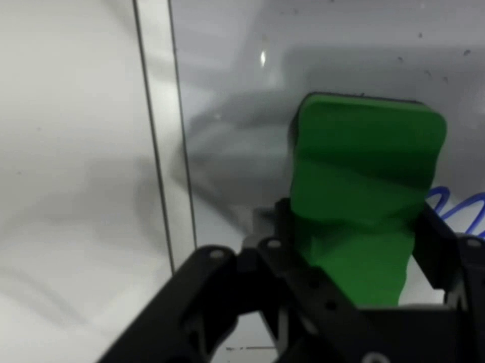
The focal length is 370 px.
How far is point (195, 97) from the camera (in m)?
0.15
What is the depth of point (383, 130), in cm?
13.8
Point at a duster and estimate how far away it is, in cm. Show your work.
Location: (370, 167)
Opposite edges: (290, 194), (422, 207)
Apparent span = sqrt((422 - 290)^2 + (207 - 194)^2) = 133 px
Real span ≈ 5.3 cm
Depth = focal length * real span / apparent span = 370 * 5.3 / 133 = 14.7 cm
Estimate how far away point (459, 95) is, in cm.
15.3
